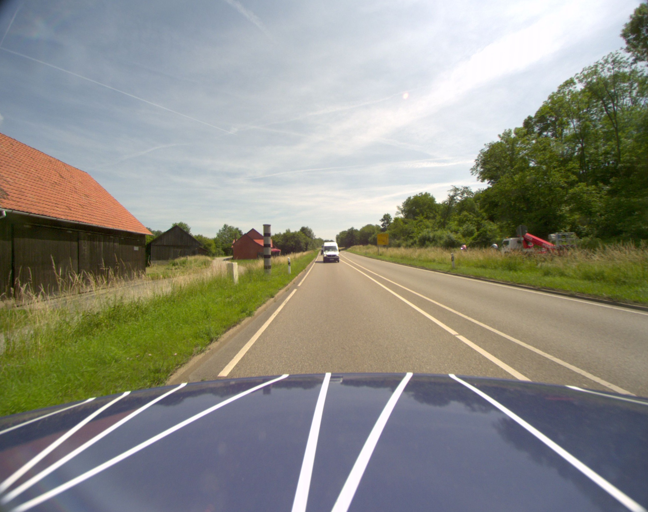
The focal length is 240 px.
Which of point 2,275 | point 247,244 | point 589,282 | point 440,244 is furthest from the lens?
point 247,244

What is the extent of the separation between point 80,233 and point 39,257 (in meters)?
3.52

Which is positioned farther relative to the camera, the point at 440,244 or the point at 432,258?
the point at 440,244

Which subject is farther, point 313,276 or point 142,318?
point 313,276

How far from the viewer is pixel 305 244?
262 feet

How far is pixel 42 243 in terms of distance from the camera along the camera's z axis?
1324cm

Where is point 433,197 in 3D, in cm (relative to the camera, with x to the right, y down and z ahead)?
(3298, -1741, 7118)

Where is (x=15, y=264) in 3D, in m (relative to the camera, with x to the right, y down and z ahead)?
(-14.69, 0.39, 11.82)

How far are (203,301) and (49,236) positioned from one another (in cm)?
1394

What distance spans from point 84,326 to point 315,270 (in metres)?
15.7

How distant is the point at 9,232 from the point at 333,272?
55.0 feet

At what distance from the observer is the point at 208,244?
246 feet

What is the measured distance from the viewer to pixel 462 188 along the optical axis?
5965 cm

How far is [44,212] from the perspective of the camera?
13007mm

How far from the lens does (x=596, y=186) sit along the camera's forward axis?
32176 millimetres

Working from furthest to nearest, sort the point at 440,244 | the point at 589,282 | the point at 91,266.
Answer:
the point at 440,244 > the point at 91,266 > the point at 589,282

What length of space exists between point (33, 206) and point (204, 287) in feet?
40.5

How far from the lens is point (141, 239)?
23.8m

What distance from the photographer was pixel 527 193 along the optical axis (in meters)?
31.5

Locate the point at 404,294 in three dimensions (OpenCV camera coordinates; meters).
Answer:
(2.95, 1.38, 8.64)

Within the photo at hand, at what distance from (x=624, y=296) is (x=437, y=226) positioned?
198 ft

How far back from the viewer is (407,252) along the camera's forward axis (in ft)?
95.6

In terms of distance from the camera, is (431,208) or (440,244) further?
(431,208)
